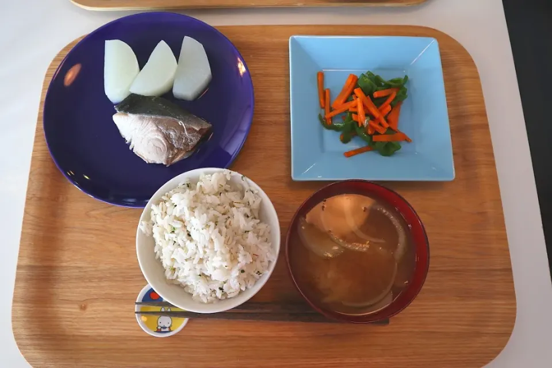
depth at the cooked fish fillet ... 471 millimeters
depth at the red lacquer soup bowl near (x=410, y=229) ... 411 millimeters
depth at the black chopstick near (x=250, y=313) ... 432 millimeters
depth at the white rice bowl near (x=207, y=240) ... 390 millimeters
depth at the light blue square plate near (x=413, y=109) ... 502 millimeters
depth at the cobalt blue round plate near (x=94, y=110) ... 490 millimeters
